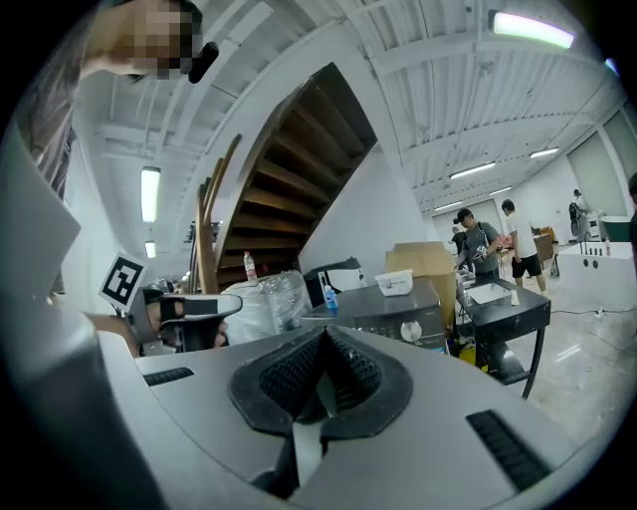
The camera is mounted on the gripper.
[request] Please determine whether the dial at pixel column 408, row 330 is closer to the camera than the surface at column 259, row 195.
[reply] yes
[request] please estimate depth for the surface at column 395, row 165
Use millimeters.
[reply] approximately 1770mm
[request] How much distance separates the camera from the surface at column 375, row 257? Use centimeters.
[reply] approximately 185.8cm
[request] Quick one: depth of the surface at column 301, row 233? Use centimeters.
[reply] approximately 204.0cm
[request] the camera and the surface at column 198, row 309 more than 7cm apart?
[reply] yes
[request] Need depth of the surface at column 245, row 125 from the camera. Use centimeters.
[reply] approximately 94.8cm
